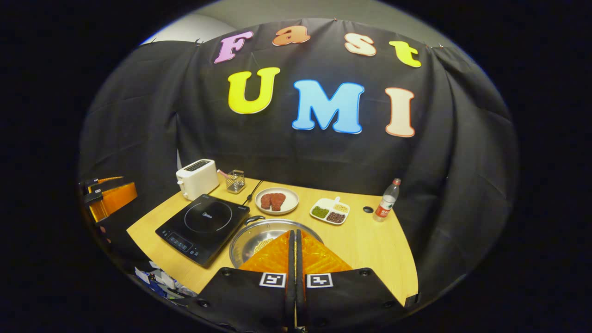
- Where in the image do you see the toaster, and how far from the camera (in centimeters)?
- (197, 178), 61 centimeters
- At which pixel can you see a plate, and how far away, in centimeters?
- (291, 200), 71 centimeters
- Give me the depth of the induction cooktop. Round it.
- 41 centimeters
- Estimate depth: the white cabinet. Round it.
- There isn't a white cabinet in this view.
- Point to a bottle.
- (386, 200)
